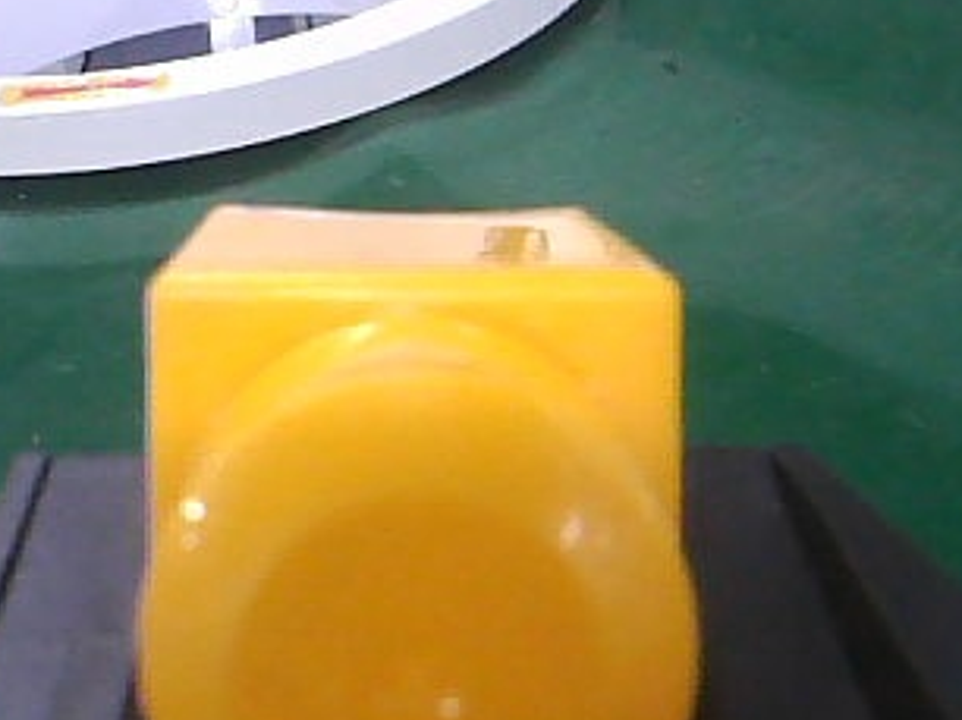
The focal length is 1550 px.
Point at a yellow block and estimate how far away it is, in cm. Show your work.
Location: (419, 602)
Edges: (149, 581), (686, 581)
Span in pixels = 686 - 149 = 537 px
Actual span ≈ 2.9 cm
Distance = focal length × actual span / span in pixels = 1550 × 2.9 / 537 = 8.4 cm
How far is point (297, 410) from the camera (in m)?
0.082
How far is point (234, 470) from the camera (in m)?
0.082
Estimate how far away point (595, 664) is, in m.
0.082
